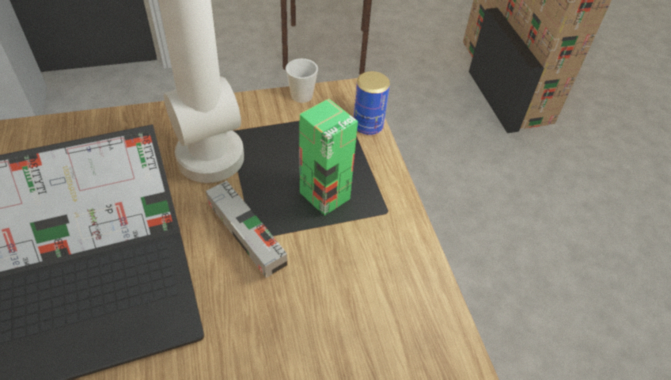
### How much farther from the viewer is the can at pixel column 371, row 102 than the box at pixel column 326, row 155?
19.2 cm

### Which is the more faraway one, the surface at column 89, row 91 or the laptop at pixel column 90, row 258?
the surface at column 89, row 91

### What's the range from the camera to the surface at column 487, row 77?
265.8 cm

### Report the depth value at the surface at column 142, row 243.
97.2 cm

### How much larger is the depth of the surface at column 444, row 72 than that of the surface at column 308, row 195?
178.6 cm

### Please report the distance between the lens and the surface at column 263, row 191.
107.6 cm

### What's the depth to the surface at column 160, row 208?
97.0 cm

